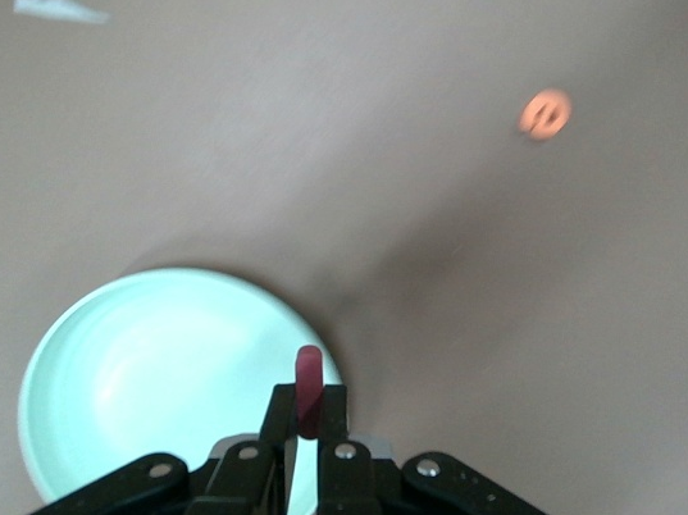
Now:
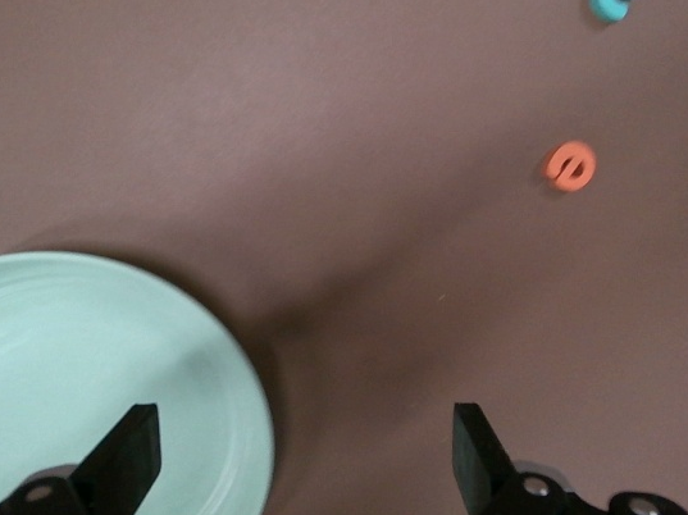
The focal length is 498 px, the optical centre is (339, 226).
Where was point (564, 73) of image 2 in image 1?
[523, 36]
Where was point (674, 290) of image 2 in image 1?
[671, 199]
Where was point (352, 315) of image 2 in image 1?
[387, 278]
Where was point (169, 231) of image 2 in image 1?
[228, 241]
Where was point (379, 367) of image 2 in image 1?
[420, 316]
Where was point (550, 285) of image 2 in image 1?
[553, 218]
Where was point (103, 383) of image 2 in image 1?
[204, 368]
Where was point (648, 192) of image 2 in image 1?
[626, 119]
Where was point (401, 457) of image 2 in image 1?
[455, 389]
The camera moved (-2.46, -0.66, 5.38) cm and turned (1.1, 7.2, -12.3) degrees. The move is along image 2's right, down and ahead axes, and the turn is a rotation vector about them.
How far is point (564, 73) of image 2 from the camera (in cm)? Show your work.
Match in image 1: (523, 36)
Lens distortion: small
Without the rotation = (523, 36) rotated by (-1.1, -7.2, 12.3) degrees = (487, 89)
Shift in x = 487 - 564 = -77 px
Pixels from centre = 487 - 339 = 148 px
Depth = (focal length · move right - pixels from centre · move ahead) / shift = (498 · (-2.46) - 148 · 5.38) / (-77) = (-1225.08 - 796.24) / (-77) = -2021.32 / (-77) = 26.3 cm
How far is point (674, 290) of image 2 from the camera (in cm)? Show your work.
Match in image 1: (671, 199)
Lens distortion: small
Without the rotation = (671, 199) rotated by (-1.1, -7.2, 12.3) degrees = (585, 270)
Shift in x = 585 - 674 = -89 px
Pixels from centre = 585 - 339 = 246 px
Depth = (focal length · move right - pixels from centre · move ahead) / shift = (498 · (-2.46) - 246 · 5.38) / (-89) = (-1225.08 - 1323.48) / (-89) = -2548.56 / (-89) = 28.6 cm
